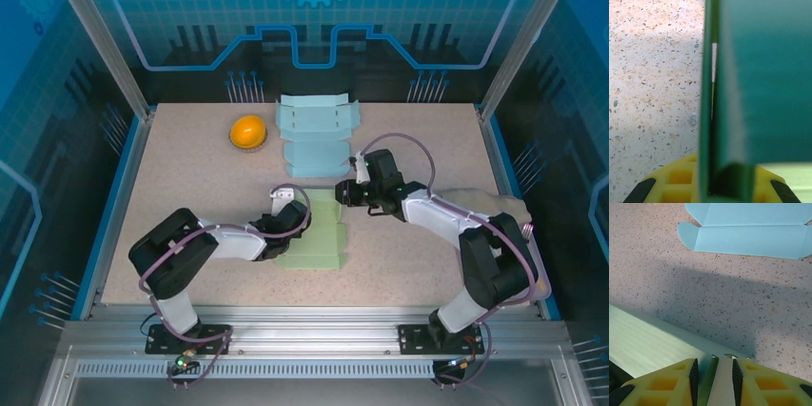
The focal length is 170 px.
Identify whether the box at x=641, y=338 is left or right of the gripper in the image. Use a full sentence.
Aligning the TCP with the box at x=641, y=338 requires a shift to the left.
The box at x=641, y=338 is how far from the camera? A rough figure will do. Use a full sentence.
By my estimate, the box at x=641, y=338 is 12 cm from the camera.
